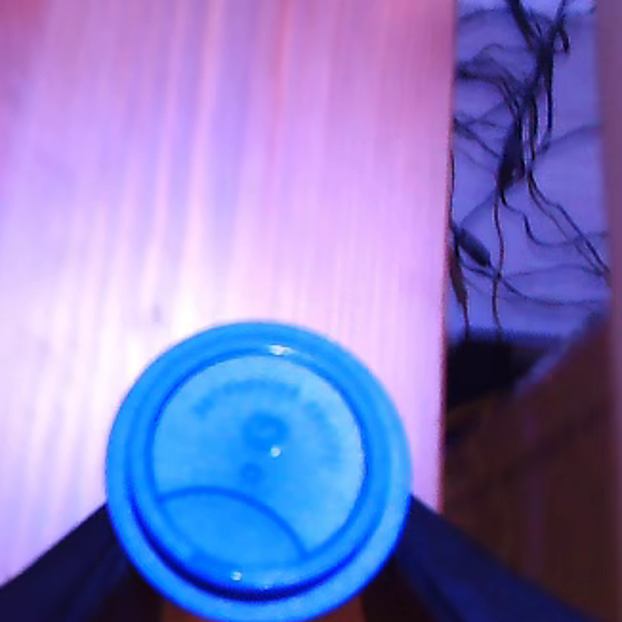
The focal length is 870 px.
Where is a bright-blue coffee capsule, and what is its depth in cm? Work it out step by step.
Pixel: (260, 464)
Endpoints: (107, 475), (409, 475)
Apparent size = 409 - 107 = 302 px
True size: about 3.4 cm
Depth = focal length * true size / apparent size = 870 * 3.4 / 302 = 9.8 cm
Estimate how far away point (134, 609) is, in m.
0.109
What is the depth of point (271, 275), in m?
0.163
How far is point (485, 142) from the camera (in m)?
0.975
